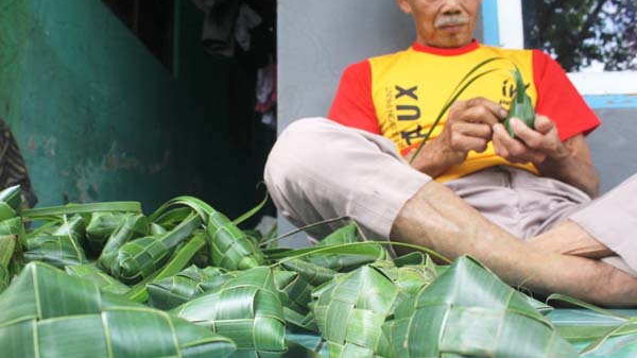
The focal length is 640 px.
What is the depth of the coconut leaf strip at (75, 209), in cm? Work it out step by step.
Endpoints: (22, 213), (141, 206)
Real size ≈ 18.7 cm
Size in pixels = √((141 - 22)² + (213 - 206)²) = 119 px
Depth = focal length · real size / size in pixels = 640 · 18.7 / 119 = 100.6 cm
